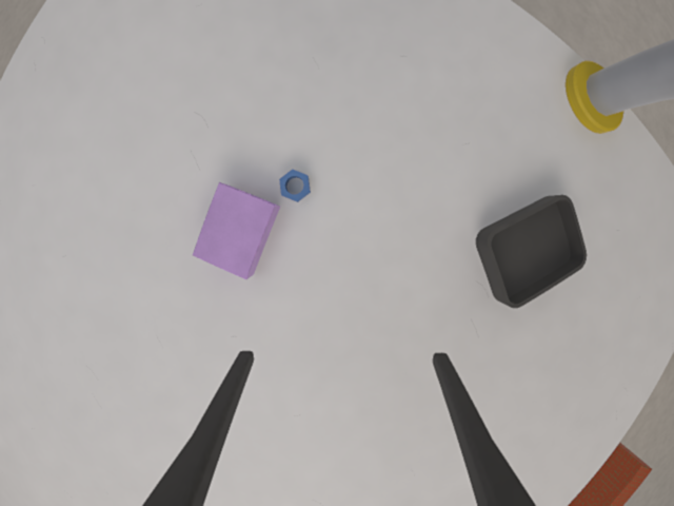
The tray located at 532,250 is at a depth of 31.2 cm.
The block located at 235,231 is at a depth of 27.9 cm.
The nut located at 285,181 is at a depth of 29.2 cm.
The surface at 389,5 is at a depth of 28.7 cm.
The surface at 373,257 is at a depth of 31.3 cm.
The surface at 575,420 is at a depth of 34.0 cm.
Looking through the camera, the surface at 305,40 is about 29.1 cm away.
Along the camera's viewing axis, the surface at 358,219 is 30.9 cm out.
